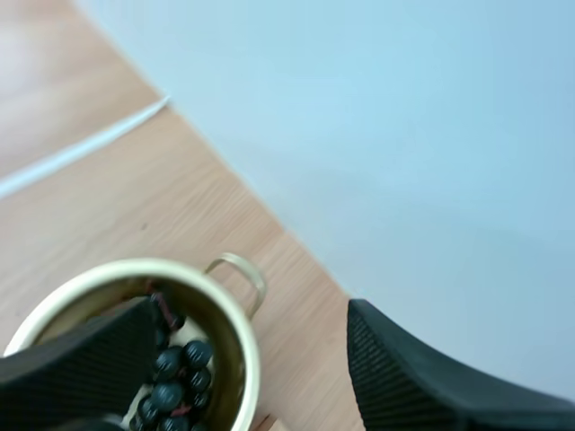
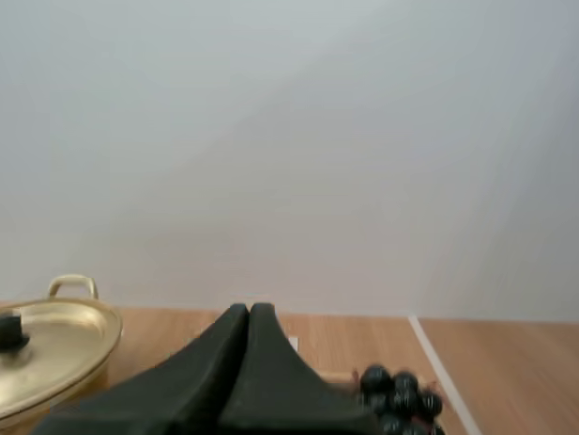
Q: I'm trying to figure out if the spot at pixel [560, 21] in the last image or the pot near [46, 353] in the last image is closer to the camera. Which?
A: pot near [46, 353] in the last image
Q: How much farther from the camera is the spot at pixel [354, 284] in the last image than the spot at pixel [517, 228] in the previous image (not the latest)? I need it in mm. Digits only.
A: 287
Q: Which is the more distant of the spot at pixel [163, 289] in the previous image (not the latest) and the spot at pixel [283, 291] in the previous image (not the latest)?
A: spot at pixel [283, 291] in the previous image (not the latest)
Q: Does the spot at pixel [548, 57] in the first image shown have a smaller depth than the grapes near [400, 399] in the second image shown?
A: Yes
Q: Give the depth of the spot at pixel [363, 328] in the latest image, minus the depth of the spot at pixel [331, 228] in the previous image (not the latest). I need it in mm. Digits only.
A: 137
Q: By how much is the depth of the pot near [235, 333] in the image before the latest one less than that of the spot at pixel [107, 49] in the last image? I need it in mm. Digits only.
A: 158
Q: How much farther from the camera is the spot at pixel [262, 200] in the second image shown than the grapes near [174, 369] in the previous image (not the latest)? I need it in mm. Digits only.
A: 212
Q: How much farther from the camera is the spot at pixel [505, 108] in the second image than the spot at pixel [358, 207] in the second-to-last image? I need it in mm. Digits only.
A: 132
